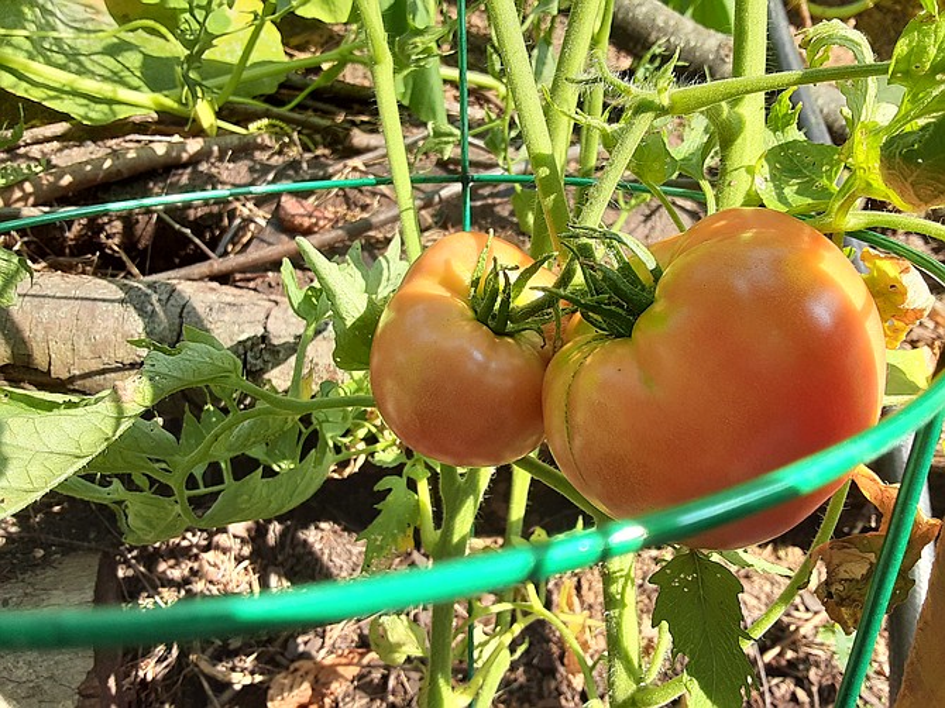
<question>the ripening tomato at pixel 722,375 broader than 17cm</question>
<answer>Nope</answer>
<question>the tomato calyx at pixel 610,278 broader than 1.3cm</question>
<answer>Yep</answer>
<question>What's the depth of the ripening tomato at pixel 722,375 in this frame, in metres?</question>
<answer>0.336m</answer>
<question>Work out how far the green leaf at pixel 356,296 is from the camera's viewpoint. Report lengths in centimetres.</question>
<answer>44.1cm</answer>
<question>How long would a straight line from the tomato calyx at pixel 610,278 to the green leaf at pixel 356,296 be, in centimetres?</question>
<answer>11.7cm</answer>
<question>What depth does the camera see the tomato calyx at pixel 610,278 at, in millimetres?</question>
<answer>353mm</answer>
